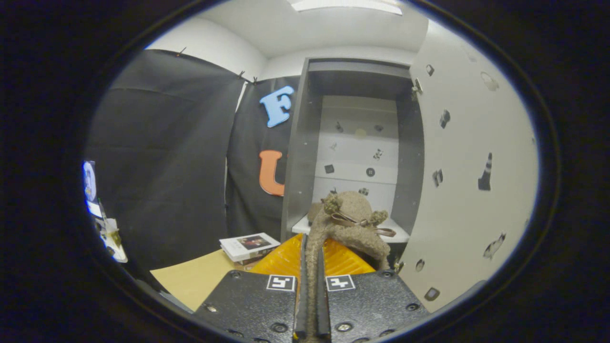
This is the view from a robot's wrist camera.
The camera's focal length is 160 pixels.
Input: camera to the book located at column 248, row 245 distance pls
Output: approximately 22.9 in
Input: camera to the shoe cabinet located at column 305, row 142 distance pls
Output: approximately 19.0 in
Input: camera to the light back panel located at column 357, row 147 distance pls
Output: approximately 24.5 in
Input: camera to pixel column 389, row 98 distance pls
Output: approximately 22.3 in
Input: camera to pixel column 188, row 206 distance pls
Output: approximately 29.9 in
